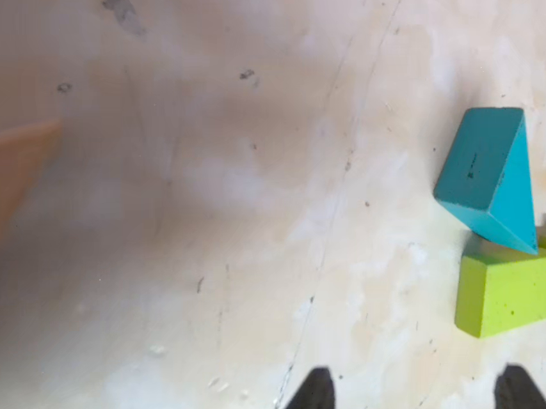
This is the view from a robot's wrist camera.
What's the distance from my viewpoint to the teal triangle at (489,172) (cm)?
14.4cm.
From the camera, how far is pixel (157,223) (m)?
0.127m.
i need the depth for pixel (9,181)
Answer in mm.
88mm.
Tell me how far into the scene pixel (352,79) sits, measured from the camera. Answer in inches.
5.6in.
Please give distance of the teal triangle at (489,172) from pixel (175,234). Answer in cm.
10.4cm.
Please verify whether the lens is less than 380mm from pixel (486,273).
Yes.
